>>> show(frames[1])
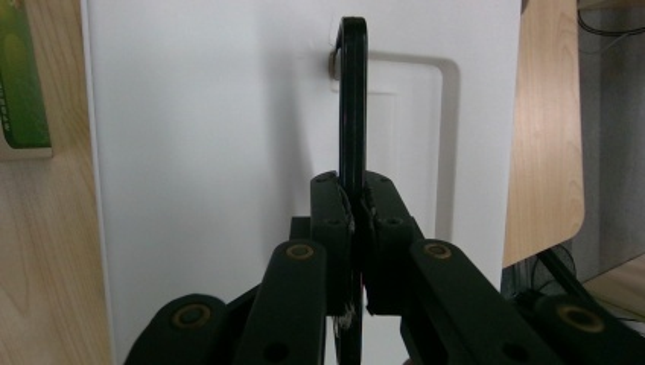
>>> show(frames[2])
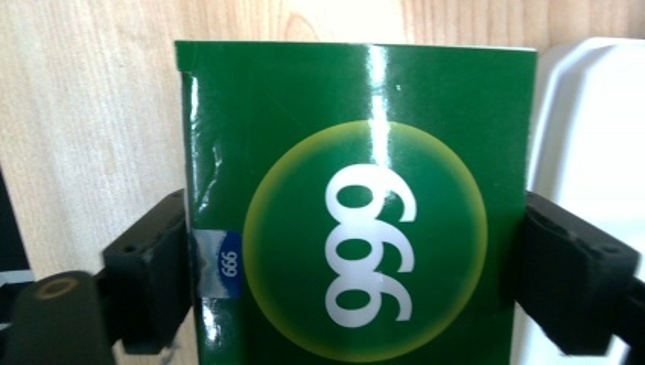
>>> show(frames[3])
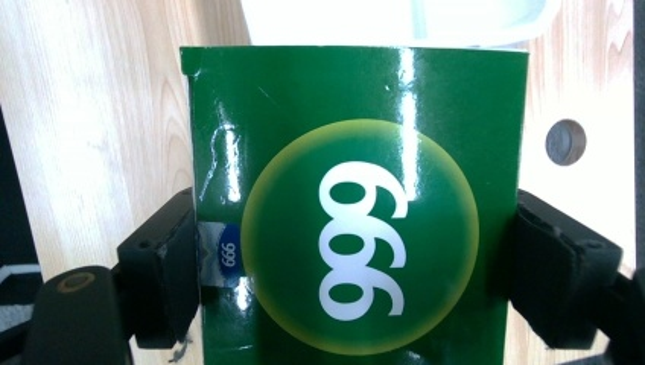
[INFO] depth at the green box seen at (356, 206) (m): 0.076
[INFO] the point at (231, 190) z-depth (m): 0.076
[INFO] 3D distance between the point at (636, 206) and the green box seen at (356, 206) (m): 0.451
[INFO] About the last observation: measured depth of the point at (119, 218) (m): 0.284
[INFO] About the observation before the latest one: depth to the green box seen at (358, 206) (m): 0.062
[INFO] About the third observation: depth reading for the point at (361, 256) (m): 0.078
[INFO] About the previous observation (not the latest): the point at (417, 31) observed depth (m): 0.140
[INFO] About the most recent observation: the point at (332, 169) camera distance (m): 0.075
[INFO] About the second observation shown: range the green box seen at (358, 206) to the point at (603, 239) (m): 0.048
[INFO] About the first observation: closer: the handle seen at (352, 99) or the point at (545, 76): handle seen at (352, 99)
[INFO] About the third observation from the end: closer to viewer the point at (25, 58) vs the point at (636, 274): point at (25, 58)
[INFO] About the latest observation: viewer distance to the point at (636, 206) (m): 0.367
